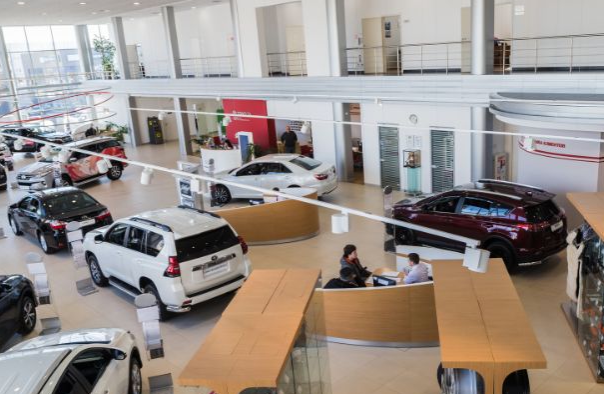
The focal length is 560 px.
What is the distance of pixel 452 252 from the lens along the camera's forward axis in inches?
415

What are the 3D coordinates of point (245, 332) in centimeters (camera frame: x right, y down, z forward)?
(-50, 120, 499)

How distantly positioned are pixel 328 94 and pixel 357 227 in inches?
192

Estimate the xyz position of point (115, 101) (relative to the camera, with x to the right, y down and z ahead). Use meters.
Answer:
(-10.15, -5.19, 31.36)

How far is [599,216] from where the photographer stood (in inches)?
276

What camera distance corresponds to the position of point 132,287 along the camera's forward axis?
9.91m

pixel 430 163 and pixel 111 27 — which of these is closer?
pixel 430 163

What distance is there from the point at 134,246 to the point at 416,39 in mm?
10939

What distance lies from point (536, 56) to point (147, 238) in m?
10.6

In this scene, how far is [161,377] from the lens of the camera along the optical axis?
743cm

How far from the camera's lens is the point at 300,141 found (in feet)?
76.5

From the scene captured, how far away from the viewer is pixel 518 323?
4844mm

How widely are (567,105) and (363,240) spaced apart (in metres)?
4.99

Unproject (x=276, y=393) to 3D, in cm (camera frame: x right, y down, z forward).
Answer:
(-21, 157, 446)

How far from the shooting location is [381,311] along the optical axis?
7.73m

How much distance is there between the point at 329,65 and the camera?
1761 cm

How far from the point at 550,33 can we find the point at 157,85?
15553mm

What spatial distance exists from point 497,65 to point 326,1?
18.0 ft

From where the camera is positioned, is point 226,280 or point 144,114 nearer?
point 226,280

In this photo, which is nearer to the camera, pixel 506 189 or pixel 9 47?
pixel 506 189

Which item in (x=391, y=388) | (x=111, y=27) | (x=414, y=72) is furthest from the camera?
(x=111, y=27)

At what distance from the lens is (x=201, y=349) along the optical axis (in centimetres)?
476

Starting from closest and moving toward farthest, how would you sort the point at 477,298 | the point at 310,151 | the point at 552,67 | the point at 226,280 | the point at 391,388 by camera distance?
the point at 477,298
the point at 391,388
the point at 226,280
the point at 552,67
the point at 310,151
